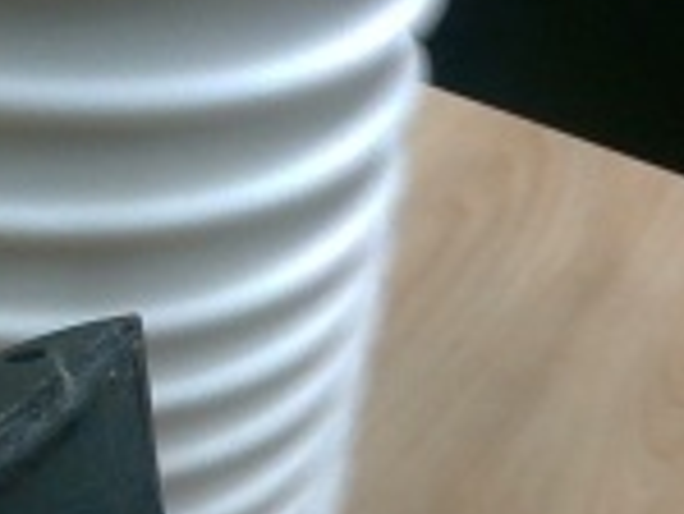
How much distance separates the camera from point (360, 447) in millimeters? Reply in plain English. 328 mm or so.
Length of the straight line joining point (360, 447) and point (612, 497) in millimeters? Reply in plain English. Close to 85 mm.
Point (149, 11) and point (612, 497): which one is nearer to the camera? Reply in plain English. point (149, 11)
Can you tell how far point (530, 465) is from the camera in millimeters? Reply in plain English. It's roughly 324 mm from the lens.
